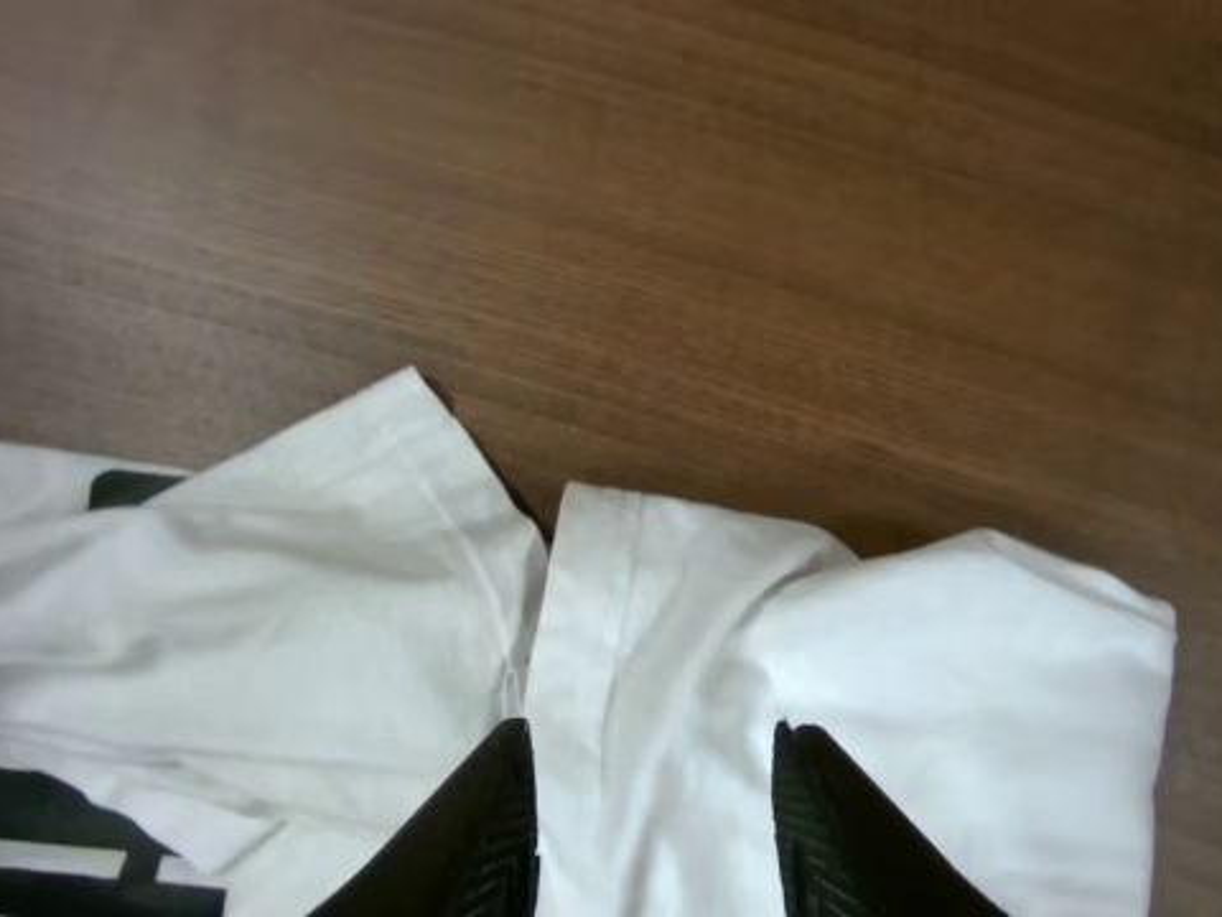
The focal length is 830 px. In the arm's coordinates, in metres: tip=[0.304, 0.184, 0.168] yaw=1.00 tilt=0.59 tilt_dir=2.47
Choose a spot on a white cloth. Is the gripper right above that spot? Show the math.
White cloth: at (232, 650)
Where the gripper would land: (640, 658)
Gap right in the picture ≈ -0.113 m
Gap up in the picture ≈ 0.001 m
Picture right, in the arm's axes = (cos(yaw), sin(yaw)) = (cos(1.00), sin(1.00)) = (0.540, 0.841)
Picture up, in the arm's axes = (-sin(yaw), cos(yaw)) = (-0.841, 0.540)
Move = gap right * picture right + gap up * picture up = -0.113 * (0.540, 0.841) + 0.001 * (-0.841, 0.540) = (-0.062, -0.094) m
New position = tip + move = (0.304, 0.184) + (-0.062, -0.094) = (0.242, 0.090) m
Length of the move = sqrt((-0.062)^2 + (-0.094)^2) = 0.113 m
Lined up (within 0.02 m)? 0.113 >= 0.02, so no
